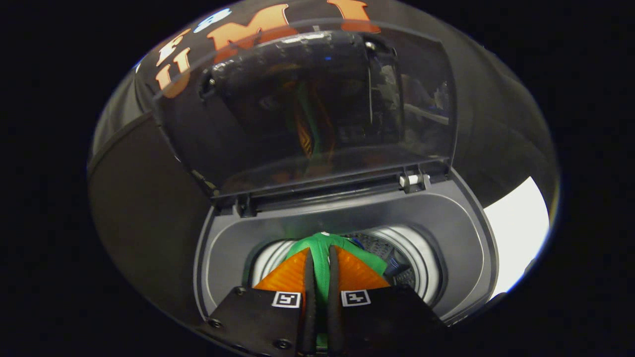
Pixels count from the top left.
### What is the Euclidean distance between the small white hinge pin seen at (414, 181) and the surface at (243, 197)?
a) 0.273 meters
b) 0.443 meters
a) 0.273 meters

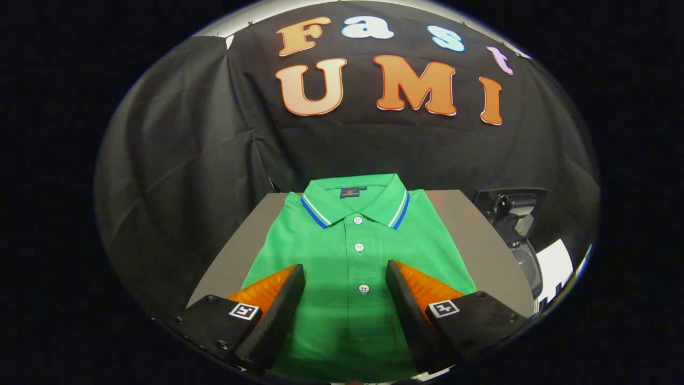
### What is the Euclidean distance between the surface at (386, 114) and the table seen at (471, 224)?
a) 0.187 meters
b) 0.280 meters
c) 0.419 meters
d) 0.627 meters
d) 0.627 meters

